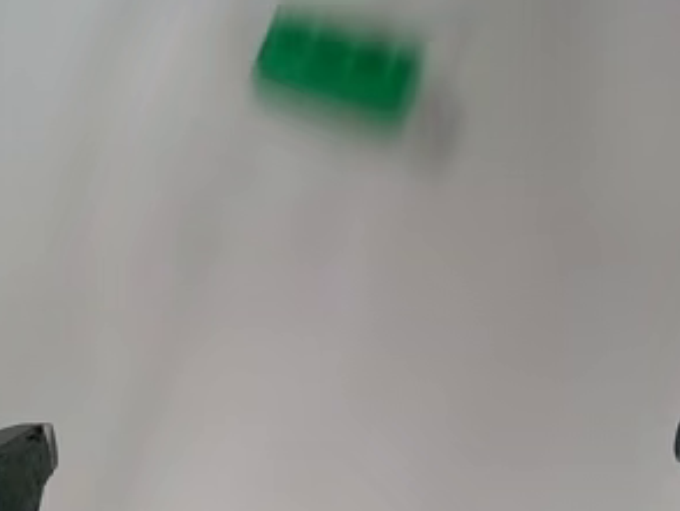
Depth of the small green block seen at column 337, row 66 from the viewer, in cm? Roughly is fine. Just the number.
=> 20
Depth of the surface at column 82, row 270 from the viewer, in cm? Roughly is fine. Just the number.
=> 19
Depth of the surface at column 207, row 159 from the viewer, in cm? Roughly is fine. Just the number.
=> 20
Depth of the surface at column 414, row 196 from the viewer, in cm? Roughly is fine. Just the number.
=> 20
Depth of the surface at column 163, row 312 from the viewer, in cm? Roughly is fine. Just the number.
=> 19
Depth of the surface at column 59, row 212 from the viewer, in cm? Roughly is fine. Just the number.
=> 20
